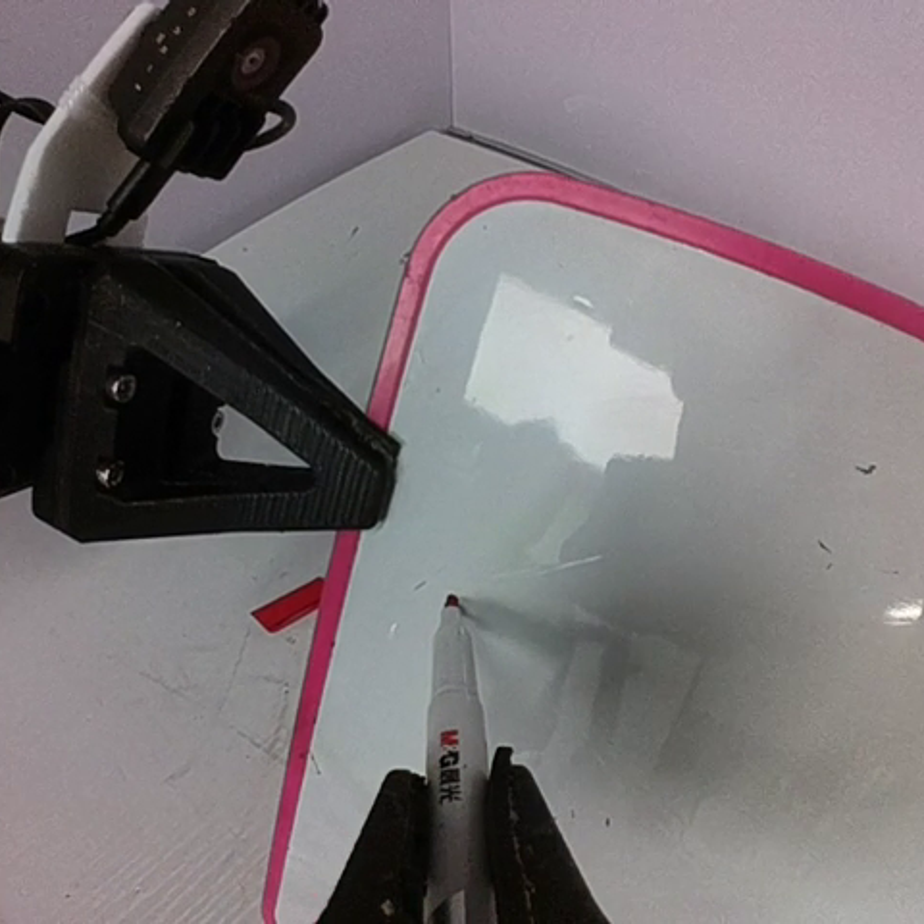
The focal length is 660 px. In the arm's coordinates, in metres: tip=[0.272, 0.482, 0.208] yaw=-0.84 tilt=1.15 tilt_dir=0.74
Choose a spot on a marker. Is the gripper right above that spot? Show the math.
Marker: at (457, 894)
Going straight down, the gripper lands at: (474, 873)
Gap right in the image ≈ -0.002 m
Gap up in the image ≈ -0.017 m
Image right, in the arm's axes = (cos(yaw), sin(yaw)) = (cos(-0.84), sin(-0.84)) = (0.667, -0.745)
Image up, in the arm's axes = (-sin(yaw), cos(yaw)) = (0.745, 0.667)
Move = gap right × image right + gap up × image up = -0.002 × (0.667, -0.745) + (-0.017) × (0.745, 0.667) = (-0.014, -0.010) m
Goal = tip + move = (0.272, 0.482) + (-0.014, -0.010) = (0.258, 0.472) m
Distance to move = √((-0.014)² + (-0.010)²) = 0.017 m
Lined up (within 0.02 m)? 0.017 < 0.02, so yes
